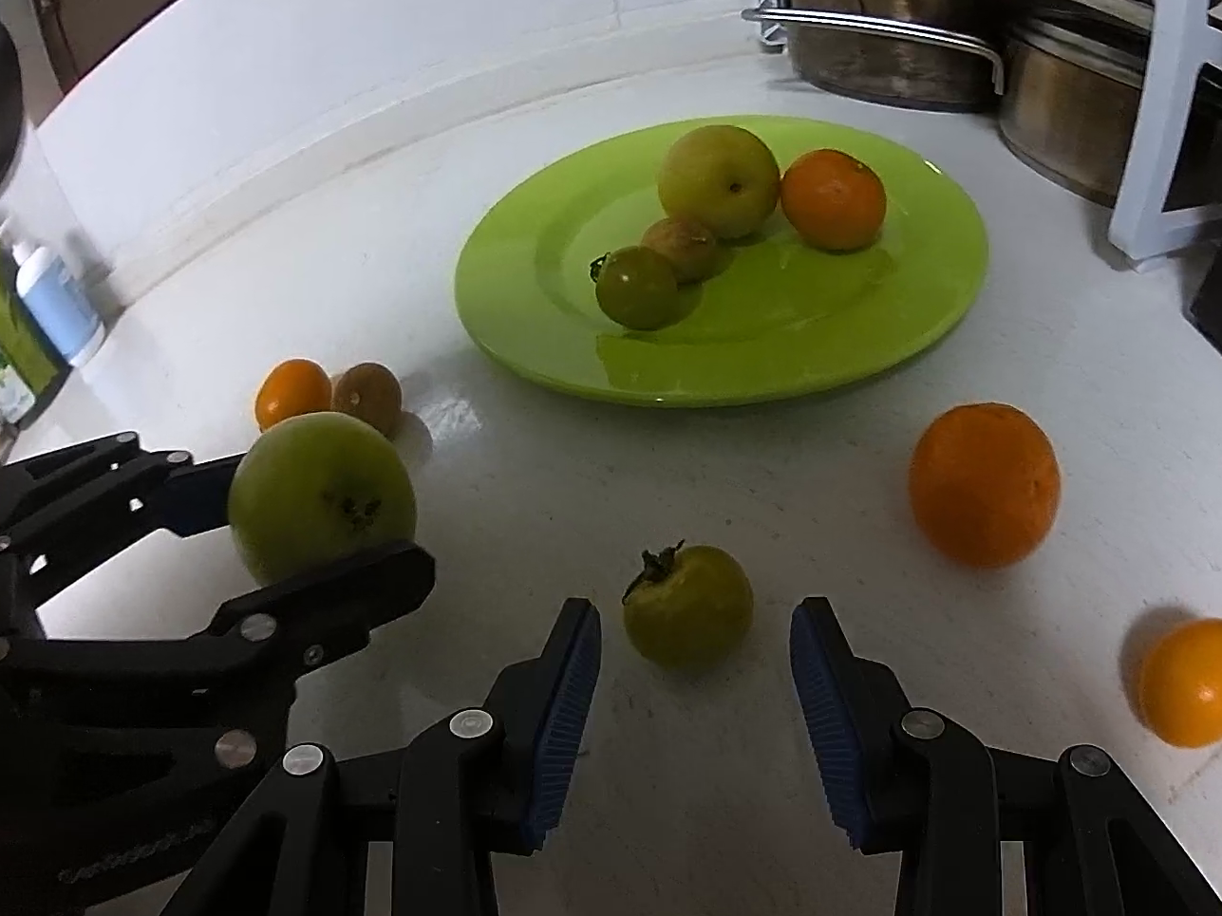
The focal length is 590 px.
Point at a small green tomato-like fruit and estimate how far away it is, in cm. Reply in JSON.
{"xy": [689, 606], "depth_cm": 12.0}
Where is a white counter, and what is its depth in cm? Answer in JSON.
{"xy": [687, 487], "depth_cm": 16.7}
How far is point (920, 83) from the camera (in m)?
0.317
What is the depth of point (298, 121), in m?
0.367
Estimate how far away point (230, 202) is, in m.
0.377
